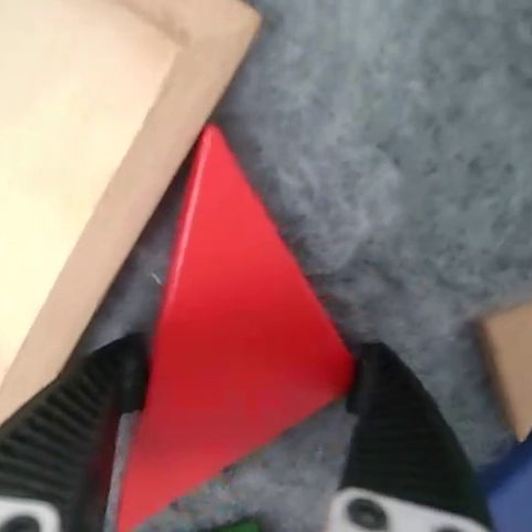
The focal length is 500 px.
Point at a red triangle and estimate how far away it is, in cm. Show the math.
Position in the image: (249, 355)
Opposite edges: (158, 327), (351, 369)
Apparent size = sqrt((351 - 158)^2 + (369 - 327)^2) = 198 px
Actual size ≈ 4.5 cm
Depth = focal length * actual size / apparent size = 500 * 4.5 / 198 = 11.4 cm
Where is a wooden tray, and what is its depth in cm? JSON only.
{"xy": [11, 137], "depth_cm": 10.2}
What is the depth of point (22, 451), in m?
0.08
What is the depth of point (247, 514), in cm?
13.5
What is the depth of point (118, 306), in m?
0.12
